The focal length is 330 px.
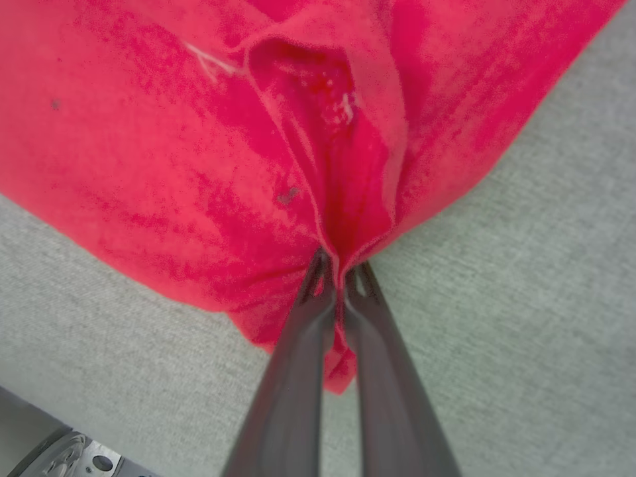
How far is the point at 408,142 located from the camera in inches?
3.38

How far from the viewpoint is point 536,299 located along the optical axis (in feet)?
0.304

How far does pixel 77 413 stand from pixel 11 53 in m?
0.140

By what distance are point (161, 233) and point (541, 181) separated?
4.44 inches

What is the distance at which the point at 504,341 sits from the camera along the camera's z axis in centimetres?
9.7

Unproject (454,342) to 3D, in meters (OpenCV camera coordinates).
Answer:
(0.043, 0.033, 0.100)

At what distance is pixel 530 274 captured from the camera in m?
0.091

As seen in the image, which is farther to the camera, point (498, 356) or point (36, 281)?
point (36, 281)

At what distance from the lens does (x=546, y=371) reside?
98 millimetres

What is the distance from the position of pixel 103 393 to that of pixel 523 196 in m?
0.169

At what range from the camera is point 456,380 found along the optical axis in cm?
10.3

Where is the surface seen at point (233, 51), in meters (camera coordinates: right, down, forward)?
(-0.022, -0.049, 0.084)

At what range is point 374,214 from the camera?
0.088 metres

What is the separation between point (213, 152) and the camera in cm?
9.5

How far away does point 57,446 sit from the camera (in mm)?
332

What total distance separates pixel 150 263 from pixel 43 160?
4.6 centimetres

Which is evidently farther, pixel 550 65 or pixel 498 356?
pixel 498 356

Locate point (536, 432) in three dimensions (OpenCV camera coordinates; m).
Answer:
(0.074, 0.066, 0.103)

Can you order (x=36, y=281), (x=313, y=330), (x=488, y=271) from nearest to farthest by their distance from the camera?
(x=313, y=330), (x=488, y=271), (x=36, y=281)

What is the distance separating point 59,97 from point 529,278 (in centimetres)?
14.9

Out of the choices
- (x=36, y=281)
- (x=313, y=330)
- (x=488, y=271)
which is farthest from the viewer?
(x=36, y=281)

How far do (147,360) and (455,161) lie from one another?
126 mm

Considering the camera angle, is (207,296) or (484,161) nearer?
(484,161)
